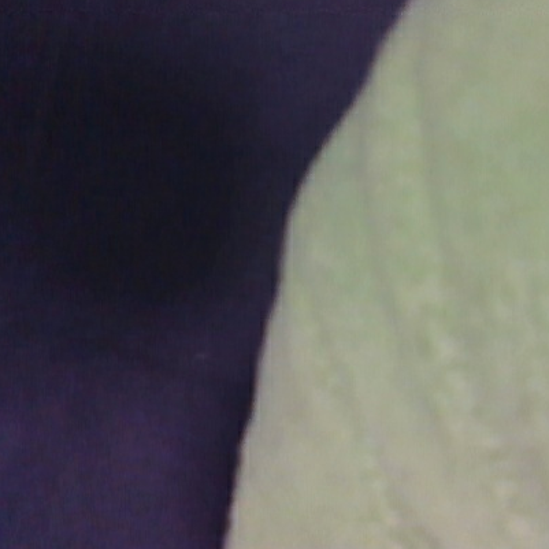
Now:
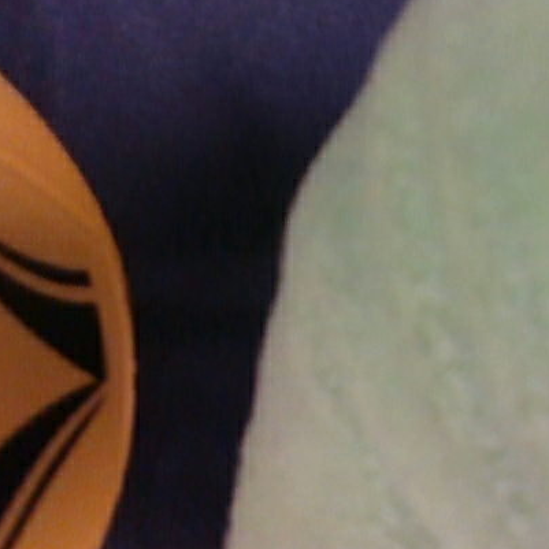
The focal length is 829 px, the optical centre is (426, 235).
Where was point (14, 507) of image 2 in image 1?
out of view
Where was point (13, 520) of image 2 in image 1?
out of view
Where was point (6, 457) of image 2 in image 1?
out of view
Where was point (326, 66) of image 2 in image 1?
out of view
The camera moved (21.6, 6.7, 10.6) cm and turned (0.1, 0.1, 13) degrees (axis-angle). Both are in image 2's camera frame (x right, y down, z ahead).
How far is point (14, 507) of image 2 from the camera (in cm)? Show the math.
In image 1: out of view, so can't triangulate
Depth ~ 10.4 cm
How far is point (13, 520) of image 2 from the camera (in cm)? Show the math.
In image 1: out of view, so can't triangulate
Depth ~ 10.4 cm
